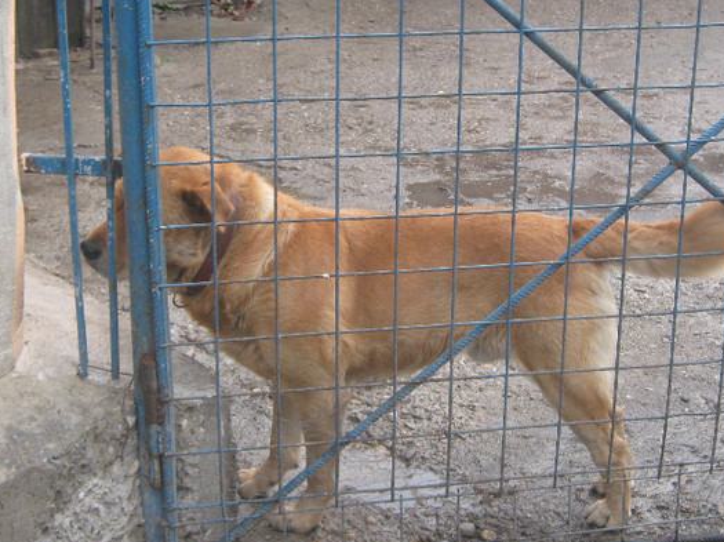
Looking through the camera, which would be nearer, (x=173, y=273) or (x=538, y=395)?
(x=173, y=273)

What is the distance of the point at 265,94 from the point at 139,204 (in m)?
5.30

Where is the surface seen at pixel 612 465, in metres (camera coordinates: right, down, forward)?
(0.86, 0.66, 3.44)

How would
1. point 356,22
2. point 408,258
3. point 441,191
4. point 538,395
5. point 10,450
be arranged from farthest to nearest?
1. point 356,22
2. point 441,191
3. point 538,395
4. point 408,258
5. point 10,450

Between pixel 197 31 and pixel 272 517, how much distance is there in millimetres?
6766

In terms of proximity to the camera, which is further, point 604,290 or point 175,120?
point 175,120

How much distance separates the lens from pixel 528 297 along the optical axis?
129 inches

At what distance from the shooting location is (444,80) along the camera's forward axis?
8337mm

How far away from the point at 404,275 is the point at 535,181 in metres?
2.99

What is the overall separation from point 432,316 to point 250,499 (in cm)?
98

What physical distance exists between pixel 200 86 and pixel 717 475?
525cm

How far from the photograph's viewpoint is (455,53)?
897cm

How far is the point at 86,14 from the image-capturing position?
852 centimetres

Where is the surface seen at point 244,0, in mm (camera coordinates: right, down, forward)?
(-1204, -2778, 10024)

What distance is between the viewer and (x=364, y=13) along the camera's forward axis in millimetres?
10176

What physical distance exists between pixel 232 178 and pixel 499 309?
3.17 feet

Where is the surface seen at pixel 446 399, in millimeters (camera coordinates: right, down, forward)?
(350, 535, 4163)

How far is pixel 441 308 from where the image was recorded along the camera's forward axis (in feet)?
11.2

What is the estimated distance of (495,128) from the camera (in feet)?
23.6

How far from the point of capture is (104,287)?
4658mm

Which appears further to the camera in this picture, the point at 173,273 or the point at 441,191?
the point at 441,191

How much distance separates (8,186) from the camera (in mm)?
2918

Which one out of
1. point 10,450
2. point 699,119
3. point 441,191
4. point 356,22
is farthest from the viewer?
point 356,22
